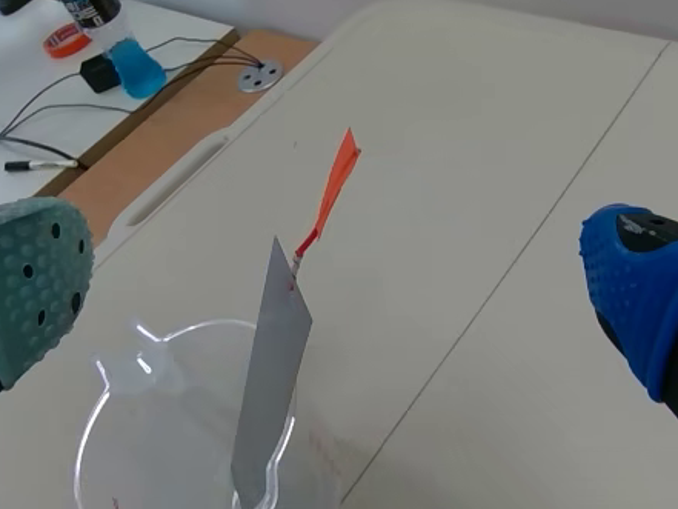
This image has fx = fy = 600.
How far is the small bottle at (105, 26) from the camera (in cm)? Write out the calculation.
Actual span ≈ 6.0 cm
Edge pixels: (90, 37), (123, 14)
Apparent span = sqrt((123 - 90)^2 + (37 - 14)^2) = 40 px
Depth = focal length * actual span / apparent span = 600 * 6.0 / 40 = 90.0 cm
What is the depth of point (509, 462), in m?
0.279
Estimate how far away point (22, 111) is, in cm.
105.1
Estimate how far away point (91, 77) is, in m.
1.003
